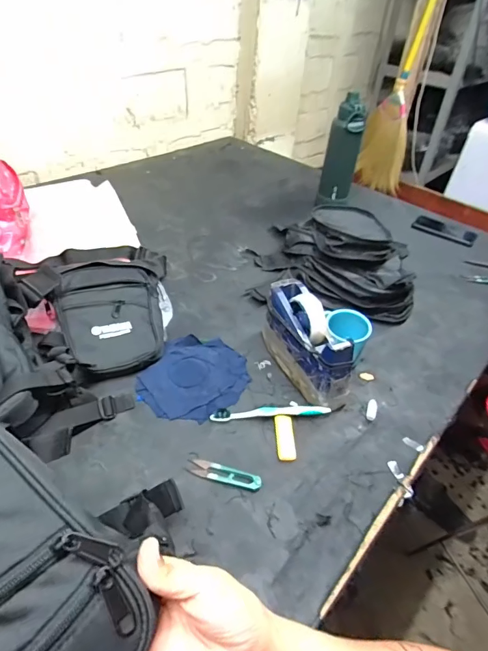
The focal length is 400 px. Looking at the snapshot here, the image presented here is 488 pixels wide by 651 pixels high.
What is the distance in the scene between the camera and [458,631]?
110.5 cm

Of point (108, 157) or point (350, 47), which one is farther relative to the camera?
point (350, 47)

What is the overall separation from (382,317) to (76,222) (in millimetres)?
718

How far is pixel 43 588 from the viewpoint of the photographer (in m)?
0.236

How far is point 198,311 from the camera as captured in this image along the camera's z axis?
0.800 meters

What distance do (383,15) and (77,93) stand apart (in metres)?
1.600

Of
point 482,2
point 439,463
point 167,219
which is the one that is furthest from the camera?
point 482,2

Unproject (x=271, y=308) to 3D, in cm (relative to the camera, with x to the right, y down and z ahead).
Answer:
(4.7, -2.8, 68.0)

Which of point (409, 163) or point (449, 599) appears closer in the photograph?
point (449, 599)

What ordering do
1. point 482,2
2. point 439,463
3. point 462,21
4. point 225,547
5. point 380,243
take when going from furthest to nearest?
point 462,21, point 482,2, point 439,463, point 380,243, point 225,547

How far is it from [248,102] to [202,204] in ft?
2.147

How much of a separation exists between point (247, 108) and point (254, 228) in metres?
0.728

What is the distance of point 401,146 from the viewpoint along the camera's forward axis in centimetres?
169.3

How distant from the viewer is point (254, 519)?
495 millimetres

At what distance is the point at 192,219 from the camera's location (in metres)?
1.119

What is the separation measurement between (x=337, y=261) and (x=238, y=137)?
103.3 cm

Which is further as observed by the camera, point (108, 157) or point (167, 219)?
point (108, 157)

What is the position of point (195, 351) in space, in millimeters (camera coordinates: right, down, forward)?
(-84, 45, 691)

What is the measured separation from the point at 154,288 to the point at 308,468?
42.1 centimetres

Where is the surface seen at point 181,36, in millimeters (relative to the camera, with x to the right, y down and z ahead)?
(-202, -939, 1294)

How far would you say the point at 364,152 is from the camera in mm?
1919

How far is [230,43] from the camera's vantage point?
1.423 metres

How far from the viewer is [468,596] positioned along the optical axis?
1121 millimetres
